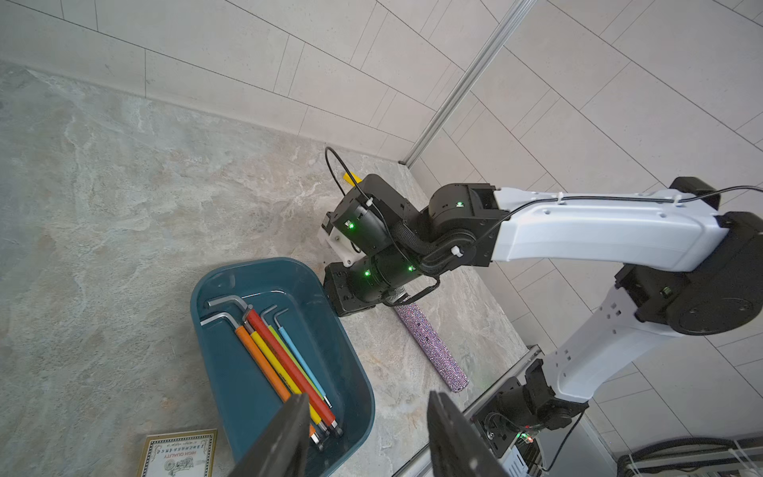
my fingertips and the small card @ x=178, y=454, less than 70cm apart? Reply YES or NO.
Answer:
YES
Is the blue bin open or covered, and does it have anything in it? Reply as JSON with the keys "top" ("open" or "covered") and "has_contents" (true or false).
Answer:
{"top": "open", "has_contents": true}
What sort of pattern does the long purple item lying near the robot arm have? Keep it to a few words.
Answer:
Small, speckled pattern
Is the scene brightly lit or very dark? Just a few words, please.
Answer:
Brightly lit
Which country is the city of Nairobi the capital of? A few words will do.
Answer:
Kenya
